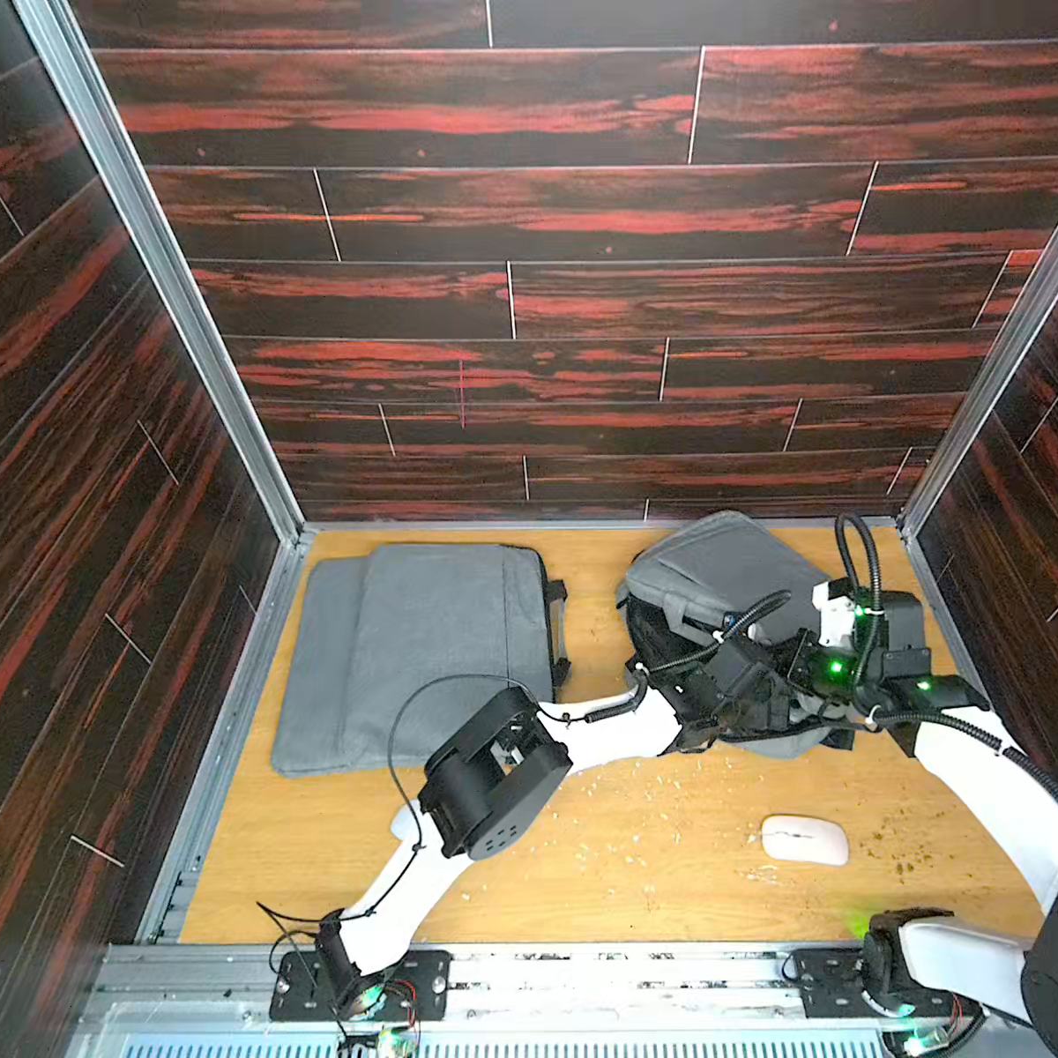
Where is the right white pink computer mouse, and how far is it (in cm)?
(810, 839), 83.9 cm
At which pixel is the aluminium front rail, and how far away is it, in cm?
(736, 992), 75.9 cm
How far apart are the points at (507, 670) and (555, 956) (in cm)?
37.5
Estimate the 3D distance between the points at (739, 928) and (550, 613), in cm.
51.7
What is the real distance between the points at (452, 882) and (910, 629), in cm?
51.1
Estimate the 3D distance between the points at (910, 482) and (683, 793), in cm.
72.9
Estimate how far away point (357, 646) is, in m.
0.960
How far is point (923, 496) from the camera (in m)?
1.172
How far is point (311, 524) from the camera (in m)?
1.269
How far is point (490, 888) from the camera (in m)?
0.823
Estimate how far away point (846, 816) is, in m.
0.869
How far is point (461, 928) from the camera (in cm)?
79.8
